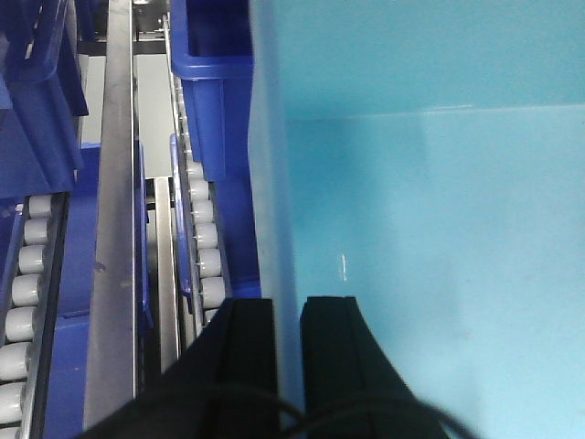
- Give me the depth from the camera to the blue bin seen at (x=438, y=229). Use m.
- I'd say 0.207 m.
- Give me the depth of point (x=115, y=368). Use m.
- I'd say 0.357 m.
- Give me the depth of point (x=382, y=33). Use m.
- I'd say 0.202 m.
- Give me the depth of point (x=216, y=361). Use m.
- I'd say 0.085 m.
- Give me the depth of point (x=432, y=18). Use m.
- I'd say 0.197 m.
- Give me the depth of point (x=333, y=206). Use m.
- I'd say 0.219 m.
